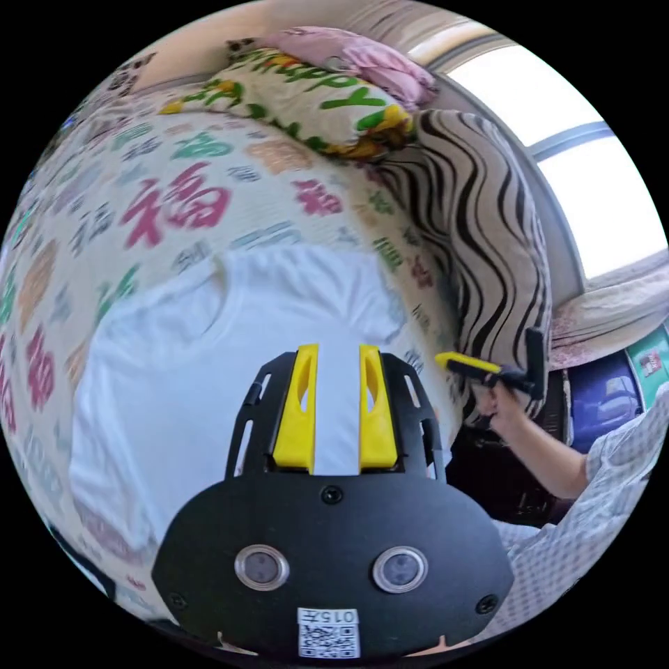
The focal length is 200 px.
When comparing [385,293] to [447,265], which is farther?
[447,265]

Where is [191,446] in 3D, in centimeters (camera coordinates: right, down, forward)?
(-18.7, 13.3, 18.5)

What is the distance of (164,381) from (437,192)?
2.279 feet

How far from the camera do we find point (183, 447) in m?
0.180

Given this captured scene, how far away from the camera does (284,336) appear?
11.00 inches

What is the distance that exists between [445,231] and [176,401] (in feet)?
2.523

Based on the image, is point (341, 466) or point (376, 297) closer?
point (341, 466)

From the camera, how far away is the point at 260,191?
0.299m

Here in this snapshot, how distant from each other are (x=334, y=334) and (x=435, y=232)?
52.4cm

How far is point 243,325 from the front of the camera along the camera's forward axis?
0.826ft

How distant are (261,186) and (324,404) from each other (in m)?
0.431

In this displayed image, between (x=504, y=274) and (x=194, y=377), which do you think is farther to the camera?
(x=504, y=274)

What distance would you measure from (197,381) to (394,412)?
24.1 centimetres

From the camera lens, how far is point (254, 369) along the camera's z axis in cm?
24.8

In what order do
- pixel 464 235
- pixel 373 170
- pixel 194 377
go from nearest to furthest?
pixel 194 377 < pixel 464 235 < pixel 373 170

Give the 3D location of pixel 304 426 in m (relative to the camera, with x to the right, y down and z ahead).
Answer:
(-0.013, 0.033, 0.072)

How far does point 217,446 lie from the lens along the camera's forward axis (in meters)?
0.204

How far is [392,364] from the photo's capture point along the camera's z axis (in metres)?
0.101

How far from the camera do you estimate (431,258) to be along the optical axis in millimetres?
579

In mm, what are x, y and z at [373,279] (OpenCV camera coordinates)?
(77, -132, 402)

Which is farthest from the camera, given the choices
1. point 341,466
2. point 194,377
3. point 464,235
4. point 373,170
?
point 373,170

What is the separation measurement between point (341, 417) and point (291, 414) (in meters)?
0.244

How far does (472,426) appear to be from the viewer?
1.687 feet
